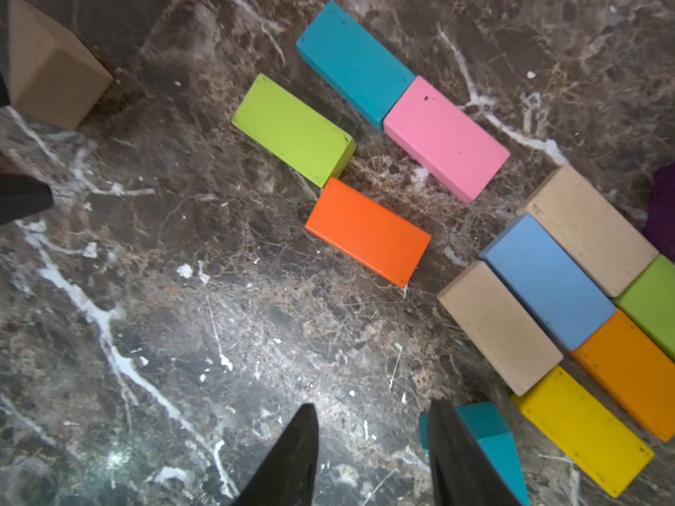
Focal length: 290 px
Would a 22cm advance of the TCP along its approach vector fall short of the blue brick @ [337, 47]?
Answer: No.
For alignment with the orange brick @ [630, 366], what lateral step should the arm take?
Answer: 12.2cm to the right, roughly.
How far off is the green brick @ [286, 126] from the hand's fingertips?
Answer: Approximately 13.6cm.
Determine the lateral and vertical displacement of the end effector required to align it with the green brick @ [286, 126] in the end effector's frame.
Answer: Move 4.8cm to the left and 7.6cm up.
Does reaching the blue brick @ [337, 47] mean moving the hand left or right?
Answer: Left, I think.
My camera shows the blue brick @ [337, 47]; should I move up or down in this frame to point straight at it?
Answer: Nudge it up.
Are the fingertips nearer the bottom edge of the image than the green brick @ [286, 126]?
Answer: Yes.
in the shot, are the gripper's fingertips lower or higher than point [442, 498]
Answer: The gripper's fingertips are higher in the shot.
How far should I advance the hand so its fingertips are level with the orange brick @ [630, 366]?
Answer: It's 3.9cm.
